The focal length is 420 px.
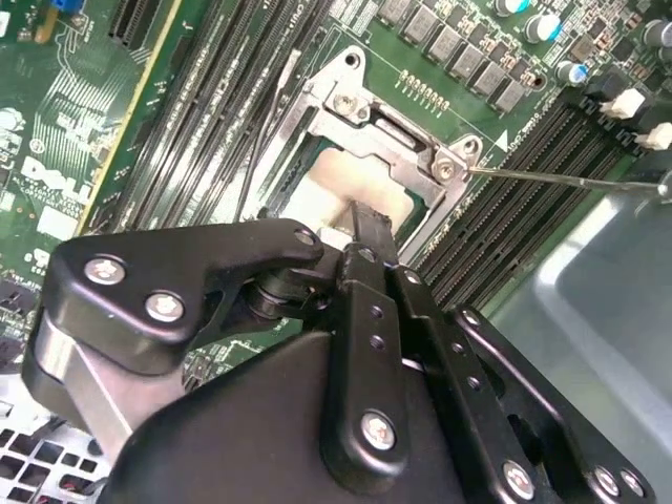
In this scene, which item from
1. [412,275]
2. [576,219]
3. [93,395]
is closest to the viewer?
[93,395]

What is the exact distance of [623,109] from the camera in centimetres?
14.2

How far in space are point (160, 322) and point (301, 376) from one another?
26mm

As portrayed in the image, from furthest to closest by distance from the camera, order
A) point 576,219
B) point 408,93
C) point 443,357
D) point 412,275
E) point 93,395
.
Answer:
1. point 576,219
2. point 408,93
3. point 412,275
4. point 443,357
5. point 93,395

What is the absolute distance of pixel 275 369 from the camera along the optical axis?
0.241 feet

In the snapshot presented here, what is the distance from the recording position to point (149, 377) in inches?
2.64

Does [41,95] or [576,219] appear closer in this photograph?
[41,95]

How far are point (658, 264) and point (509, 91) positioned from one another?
3.24 inches

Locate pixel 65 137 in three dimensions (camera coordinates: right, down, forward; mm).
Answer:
(-101, -42, 154)

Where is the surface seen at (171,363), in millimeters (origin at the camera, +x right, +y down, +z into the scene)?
(-27, 19, 68)

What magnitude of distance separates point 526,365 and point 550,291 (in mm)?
88

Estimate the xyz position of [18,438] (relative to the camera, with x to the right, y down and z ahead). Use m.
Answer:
(-0.174, 0.104, 0.227)

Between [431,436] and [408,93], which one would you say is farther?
[408,93]

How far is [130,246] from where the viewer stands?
0.08 meters

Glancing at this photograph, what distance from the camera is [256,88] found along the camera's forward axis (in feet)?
0.49

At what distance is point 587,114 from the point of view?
154mm

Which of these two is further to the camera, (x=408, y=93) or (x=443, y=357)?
(x=408, y=93)

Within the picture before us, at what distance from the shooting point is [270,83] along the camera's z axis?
0.486 feet

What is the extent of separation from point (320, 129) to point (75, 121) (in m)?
0.09

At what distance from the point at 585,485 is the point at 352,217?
105mm

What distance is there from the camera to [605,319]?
155 mm

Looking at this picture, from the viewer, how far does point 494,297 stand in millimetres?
195

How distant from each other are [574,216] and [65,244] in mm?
187
